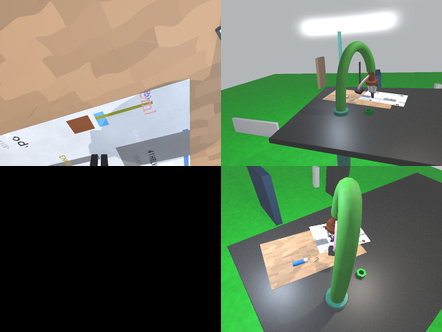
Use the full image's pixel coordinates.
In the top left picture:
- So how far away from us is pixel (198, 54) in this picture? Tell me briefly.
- About 9.0cm.
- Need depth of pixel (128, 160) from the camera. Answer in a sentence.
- The depth is 14.3cm.
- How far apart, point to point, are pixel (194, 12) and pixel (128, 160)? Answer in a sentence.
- I get 13.7cm.
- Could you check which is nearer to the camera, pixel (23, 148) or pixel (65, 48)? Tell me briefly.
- Pixel (65, 48), it seems.
